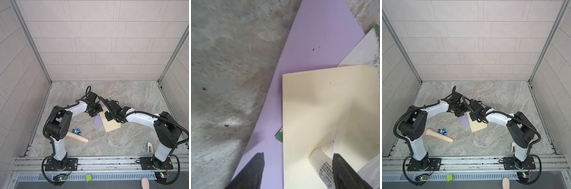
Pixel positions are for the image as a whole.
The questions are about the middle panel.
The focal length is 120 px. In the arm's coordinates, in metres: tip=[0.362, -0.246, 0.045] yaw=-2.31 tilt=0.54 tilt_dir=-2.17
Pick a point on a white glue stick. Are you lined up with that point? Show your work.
White glue stick: pixel (319, 159)
Going straight down, the gripper lands at: (281, 134)
Error right in the picture ≈ 0.044 m
Error up in the picture ≈ -0.048 m
Picture right, in the arm's axes = (cos(yaw), sin(yaw)) = (cos(-2.31), sin(-2.31)) = (-0.674, -0.739)
Picture up, in the arm's axes = (-sin(yaw), cos(yaw)) = (0.739, -0.674)
Move = error right × picture right + error up × picture up = 0.044 × (-0.674, -0.739) + (-0.048) × (0.739, -0.674) = (-0.065, 0.000) m
Goal = tip + move = (0.362, -0.246) + (-0.065, 0.000) = (0.297, -0.246) m
Distance to move = √((-0.065)² + 0.000²) = 0.065 m
Lined up (within 0.02 m)? 0.065 ≥ 0.02, so no
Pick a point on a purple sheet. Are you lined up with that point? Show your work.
Purple sheet: pixel (318, 36)
Going straight down, the gripper lands at: (281, 134)
Error right in the picture ≈ 0.041 m
Error up in the picture ≈ 0.087 m
Picture right, in the arm's axes = (cos(yaw), sin(yaw)) = (cos(-2.31), sin(-2.31)) = (-0.674, -0.739)
Picture up, in the arm's axes = (-sin(yaw), cos(yaw)) = (0.739, -0.674)
Move = error right × picture right + error up × picture up = 0.041 × (-0.674, -0.739) + 0.087 × (0.739, -0.674) = (0.037, -0.089) m
Goal = tip + move = (0.362, -0.246) + (0.037, -0.089) = (0.399, -0.335) m
Distance to move = √(0.037² + (-0.089)²) = 0.096 m
Lined up (within 0.02 m)? 0.096 ≥ 0.02, so no
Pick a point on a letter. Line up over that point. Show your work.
Letter: pixel (364, 54)
Going straight down, the gripper lands at: (281, 134)
Error right in the picture ≈ 0.117 m
Error up in the picture ≈ 0.069 m
Picture right, in the arm's axes = (cos(yaw), sin(yaw)) = (cos(-2.31), sin(-2.31)) = (-0.674, -0.739)
Picture up, in the arm's axes = (-sin(yaw), cos(yaw)) = (0.739, -0.674)
Move = error right × picture right + error up × picture up = 0.117 × (-0.674, -0.739) + 0.069 × (0.739, -0.674) = (-0.028, -0.133) m
Goal = tip + move = (0.362, -0.246) + (-0.028, -0.133) = (0.334, -0.379) m
Distance to move = √((-0.028)² + (-0.133)²) = 0.136 m
Lined up already (within 0.02 m)? 0.136 ≥ 0.02, so no
